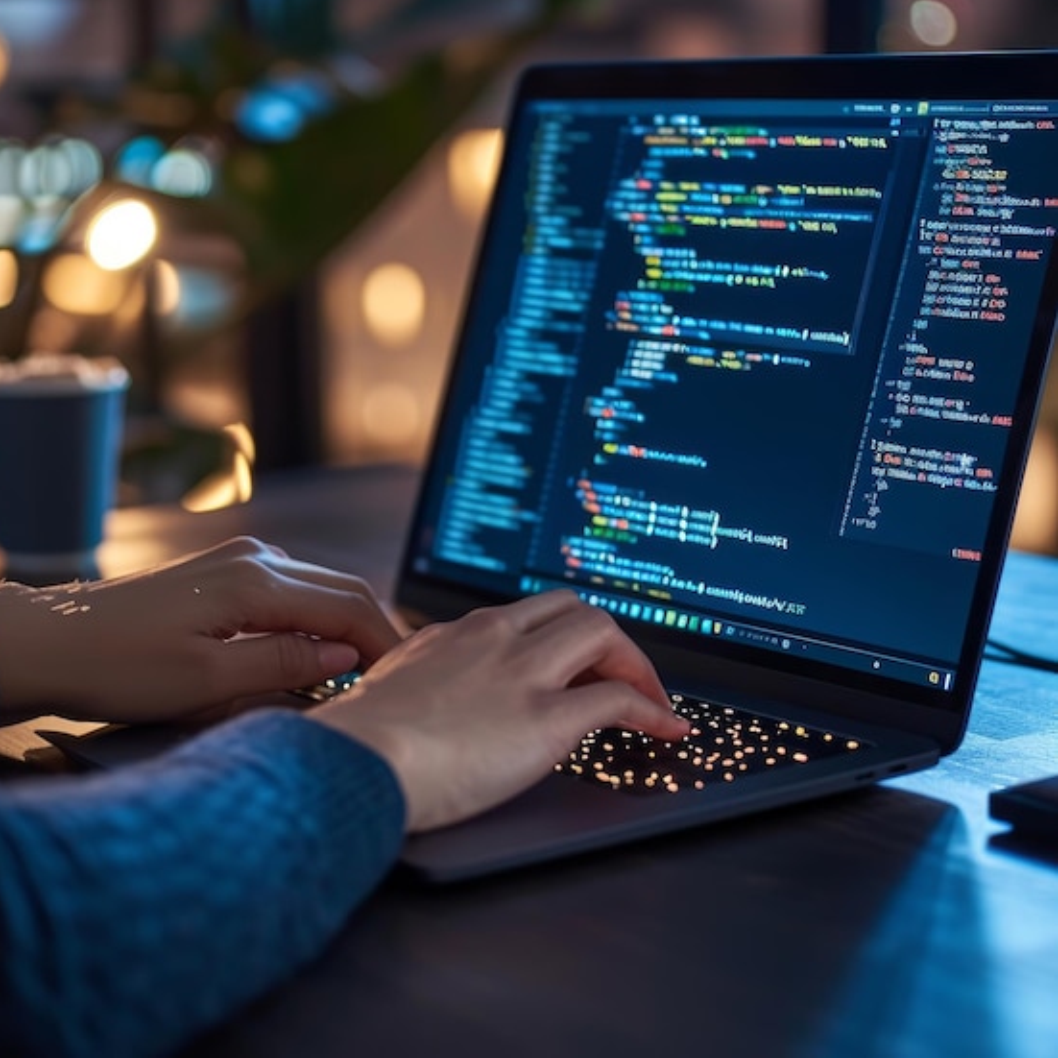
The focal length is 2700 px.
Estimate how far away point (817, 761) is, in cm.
94.3
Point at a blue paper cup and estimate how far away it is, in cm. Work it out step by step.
Pixel: (48, 459)
Edges: (48, 580), (50, 358)
Size in the image = √((50 − 48)² + (580 − 358)²) = 222 px
Physical size ≈ 11.0 cm
Depth = focal length × physical size / size in the image = 2700 × 11.0 / 222 = 133.8 cm
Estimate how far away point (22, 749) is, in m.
1.00
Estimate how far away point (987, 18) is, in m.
1.92
